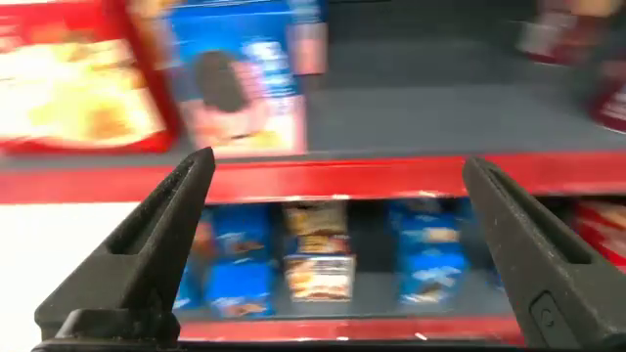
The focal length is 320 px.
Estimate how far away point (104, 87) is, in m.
0.197
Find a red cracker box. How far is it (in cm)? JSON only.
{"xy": [85, 102], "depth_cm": 20.3}
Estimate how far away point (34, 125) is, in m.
0.213
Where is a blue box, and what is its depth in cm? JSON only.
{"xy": [240, 279], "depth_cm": 55.5}
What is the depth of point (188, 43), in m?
0.177
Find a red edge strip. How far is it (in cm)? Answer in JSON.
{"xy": [551, 172], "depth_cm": 25.9}
